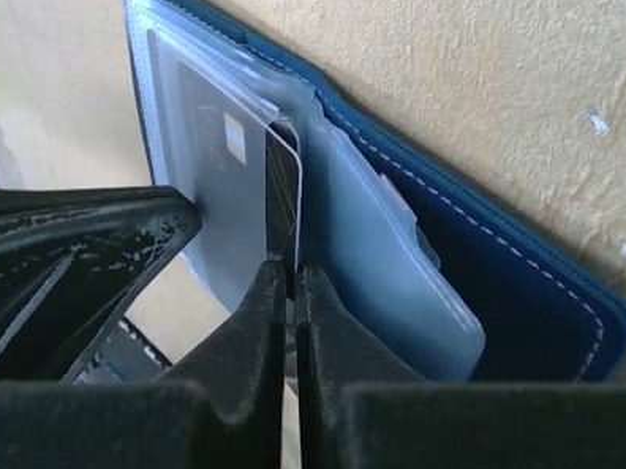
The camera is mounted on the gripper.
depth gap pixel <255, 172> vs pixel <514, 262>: 41mm
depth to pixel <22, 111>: 381mm
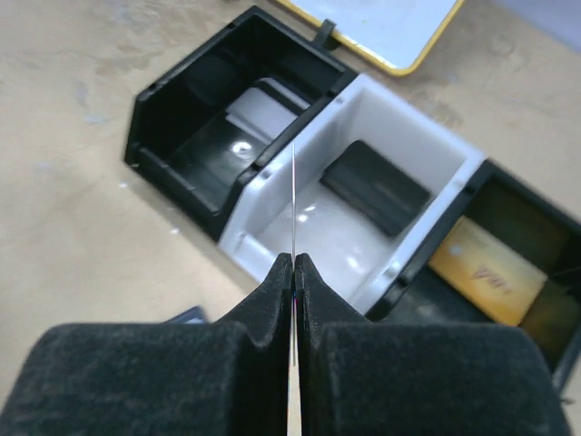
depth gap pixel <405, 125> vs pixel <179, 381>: 258mm
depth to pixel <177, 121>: 326mm
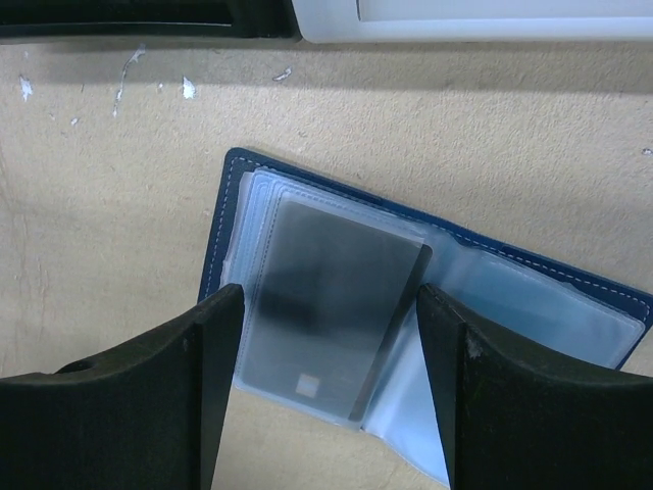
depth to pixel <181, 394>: 89mm
